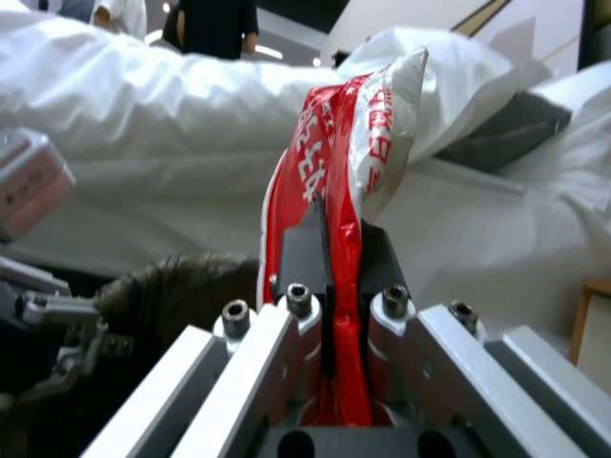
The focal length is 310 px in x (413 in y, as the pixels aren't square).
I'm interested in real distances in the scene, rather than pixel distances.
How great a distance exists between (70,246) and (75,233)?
0.020 m

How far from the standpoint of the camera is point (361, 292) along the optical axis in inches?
3.95

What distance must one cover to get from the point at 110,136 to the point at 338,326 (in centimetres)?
30.7

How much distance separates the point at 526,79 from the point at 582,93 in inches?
6.89

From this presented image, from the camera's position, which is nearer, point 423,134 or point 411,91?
point 411,91

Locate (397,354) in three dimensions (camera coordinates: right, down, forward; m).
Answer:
(0.026, 0.027, 0.088)

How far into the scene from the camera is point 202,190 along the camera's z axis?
1.159 feet

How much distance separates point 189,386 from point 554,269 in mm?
568

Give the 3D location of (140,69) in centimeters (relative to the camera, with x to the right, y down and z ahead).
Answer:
(-17.9, -13.0, 33.1)

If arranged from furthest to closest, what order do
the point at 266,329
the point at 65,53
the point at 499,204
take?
1. the point at 499,204
2. the point at 65,53
3. the point at 266,329

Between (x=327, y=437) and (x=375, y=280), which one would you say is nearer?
(x=327, y=437)

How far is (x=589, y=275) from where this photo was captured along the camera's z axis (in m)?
0.472

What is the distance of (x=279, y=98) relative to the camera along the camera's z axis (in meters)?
0.349

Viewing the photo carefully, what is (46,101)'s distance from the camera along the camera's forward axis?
0.963ft

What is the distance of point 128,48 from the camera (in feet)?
1.152

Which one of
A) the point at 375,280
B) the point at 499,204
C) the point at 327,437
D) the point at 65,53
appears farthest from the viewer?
the point at 499,204

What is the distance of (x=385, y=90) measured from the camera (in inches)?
4.74

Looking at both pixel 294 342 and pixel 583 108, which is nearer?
pixel 294 342

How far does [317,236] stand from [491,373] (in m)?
0.069

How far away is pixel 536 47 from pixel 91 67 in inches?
39.25

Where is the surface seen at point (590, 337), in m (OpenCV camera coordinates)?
(0.405, 0.116, 0.431)

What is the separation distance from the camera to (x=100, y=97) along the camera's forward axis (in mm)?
308

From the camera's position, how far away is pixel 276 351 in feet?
0.240
